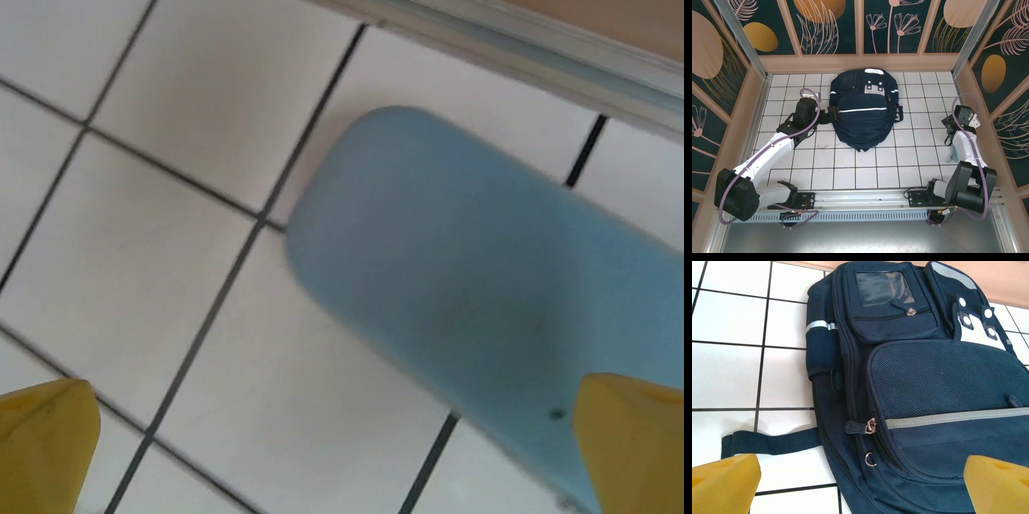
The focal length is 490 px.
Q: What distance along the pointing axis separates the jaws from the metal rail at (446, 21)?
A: Approx. 140 mm.
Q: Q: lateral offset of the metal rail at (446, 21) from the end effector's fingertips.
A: 46 mm right, roughly.
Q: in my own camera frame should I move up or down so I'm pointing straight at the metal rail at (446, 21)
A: Shift up, then it points at the metal rail at (446, 21).
